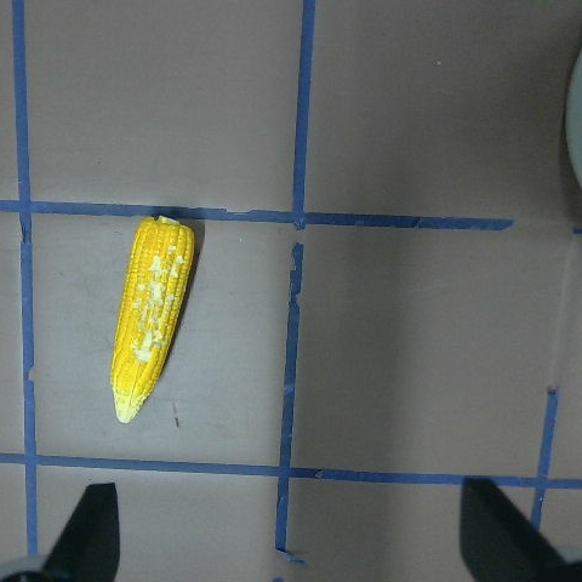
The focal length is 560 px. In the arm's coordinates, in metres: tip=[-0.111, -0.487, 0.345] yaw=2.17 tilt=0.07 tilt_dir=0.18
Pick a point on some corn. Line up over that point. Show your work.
Corn: at (163, 245)
Spot straight below the gripper: (265, 291)
Offset right in the image ≈ -0.084 m
Offset up in the image ≈ 0.046 m
Image right, in the arm's axes = (cos(yaw), sin(yaw)) = (cos(2.17), sin(2.17)) = (-0.564, 0.826)
Image up, in the arm's axes = (-sin(yaw), cos(yaw)) = (-0.826, -0.564)
Move = offset right * image right + offset up * image up = -0.084 * (-0.564, 0.826) + 0.046 * (-0.826, -0.564) = (0.009, -0.095) m
Goal = tip + move = (-0.111, -0.487) + (0.009, -0.095) = (-0.102, -0.582) m
Distance to move = sqrt(0.009^2 + (-0.095)^2) = 0.095 m
Already lined up (within 0.02 m)? 0.095 >= 0.02, so no
